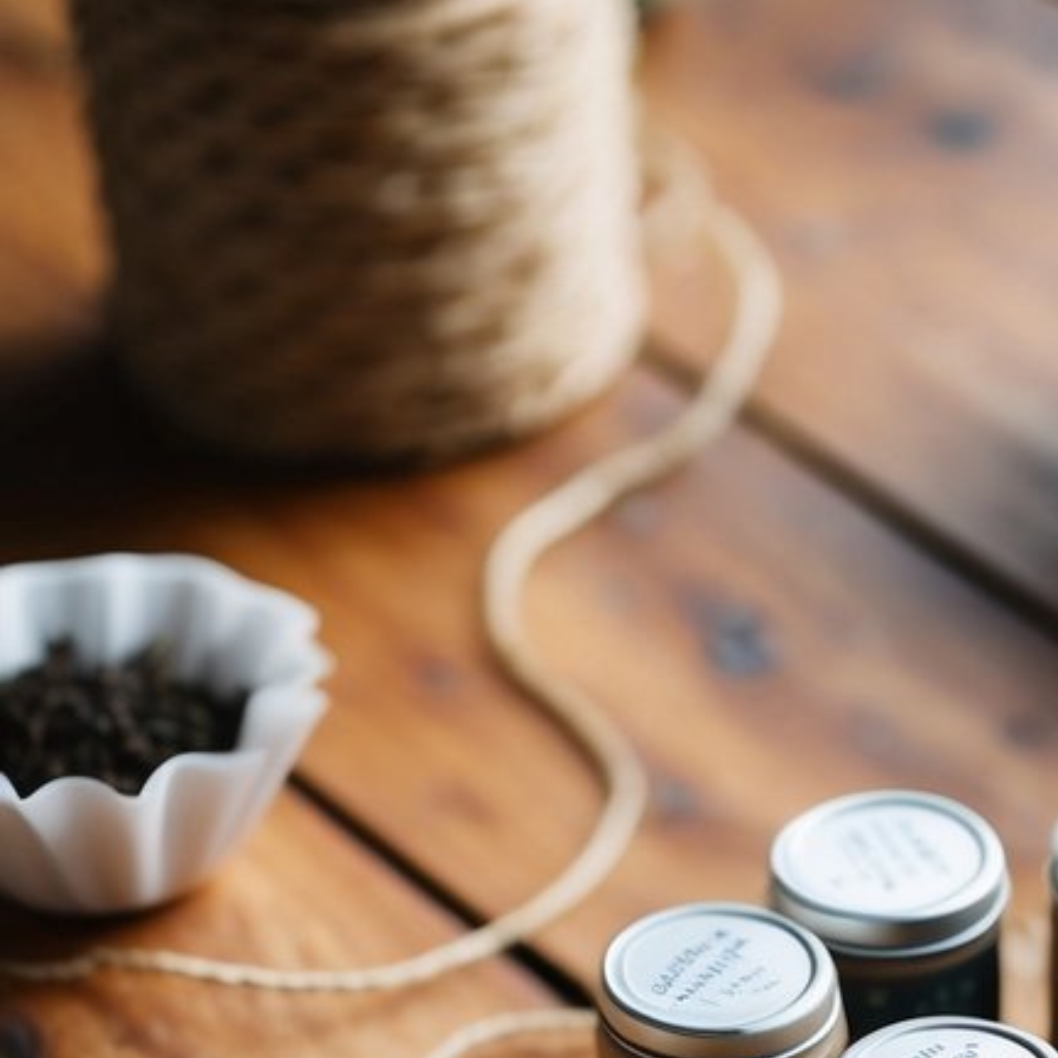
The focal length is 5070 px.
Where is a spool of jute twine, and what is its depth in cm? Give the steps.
Location: (371, 194)
Endpoints: (101, 189), (637, 194)
Span in pixels = √((637 − 101)² + (194 − 189)²) = 536 px
Physical span ≈ 9.8 cm
Distance from the camera = focal length × physical span ÷ span in pixels = 5070 × 9.8 ÷ 536 = 92.7 cm
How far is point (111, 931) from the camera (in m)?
0.86
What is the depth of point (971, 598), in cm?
93.1
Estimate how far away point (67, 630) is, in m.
0.86
